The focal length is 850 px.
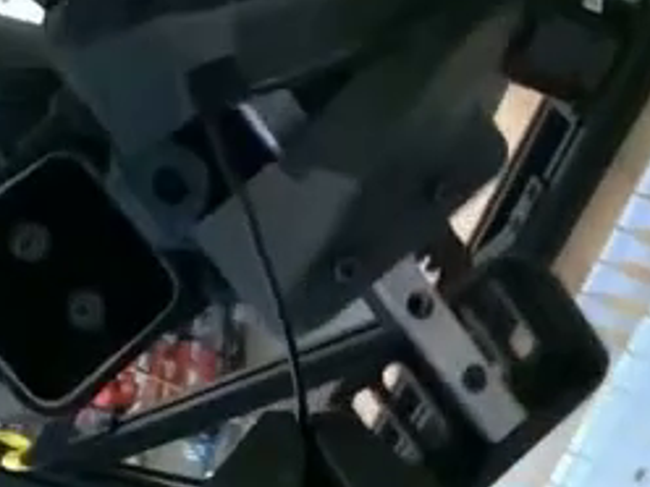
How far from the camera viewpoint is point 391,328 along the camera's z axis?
186 mm

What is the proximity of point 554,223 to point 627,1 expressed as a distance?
0.369 ft

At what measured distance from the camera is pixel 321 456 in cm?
8.9

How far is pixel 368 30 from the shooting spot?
14.0 centimetres

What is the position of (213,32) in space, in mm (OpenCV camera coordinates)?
(-19, -35, 145)

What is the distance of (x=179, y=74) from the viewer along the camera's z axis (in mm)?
146

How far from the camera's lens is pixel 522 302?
0.648 feet

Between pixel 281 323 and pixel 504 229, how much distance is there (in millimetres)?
360

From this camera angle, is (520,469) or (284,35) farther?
(520,469)

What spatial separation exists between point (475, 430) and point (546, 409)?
16mm

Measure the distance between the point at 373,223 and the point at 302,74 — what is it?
29mm

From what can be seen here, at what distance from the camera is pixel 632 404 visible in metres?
0.305

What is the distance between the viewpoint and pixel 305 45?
0.451ft

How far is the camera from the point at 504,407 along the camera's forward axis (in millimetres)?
188

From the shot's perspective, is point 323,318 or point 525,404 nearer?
point 323,318

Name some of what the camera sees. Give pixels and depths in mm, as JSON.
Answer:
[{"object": "thin black ziptie strip", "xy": [273, 294], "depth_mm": 155}]

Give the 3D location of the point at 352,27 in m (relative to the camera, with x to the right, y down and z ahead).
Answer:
(0.004, -0.034, 0.139)

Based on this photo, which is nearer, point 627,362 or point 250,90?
point 250,90
